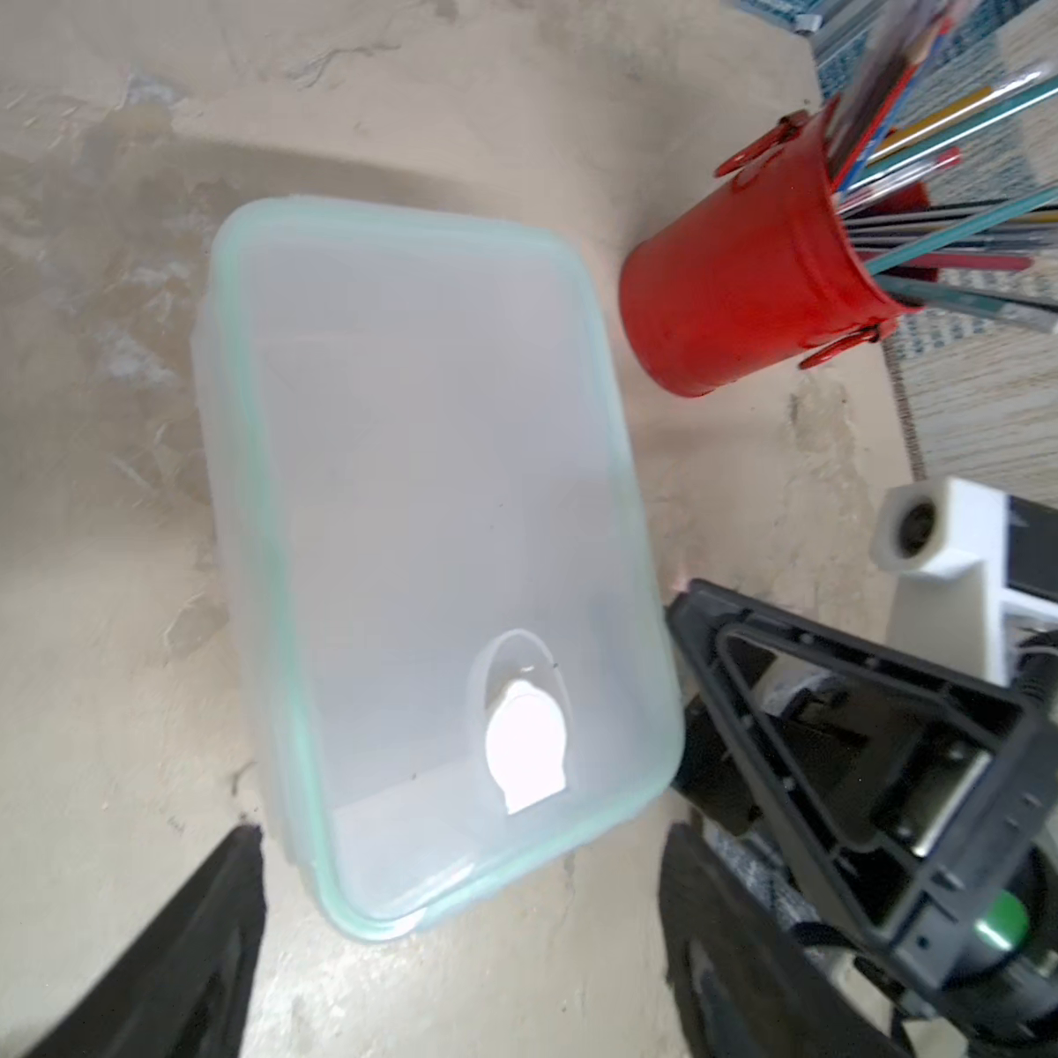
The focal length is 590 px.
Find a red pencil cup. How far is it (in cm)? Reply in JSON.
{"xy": [749, 288], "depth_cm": 27.8}
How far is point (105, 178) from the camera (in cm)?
21.2
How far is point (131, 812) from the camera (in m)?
0.189
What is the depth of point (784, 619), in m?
0.161
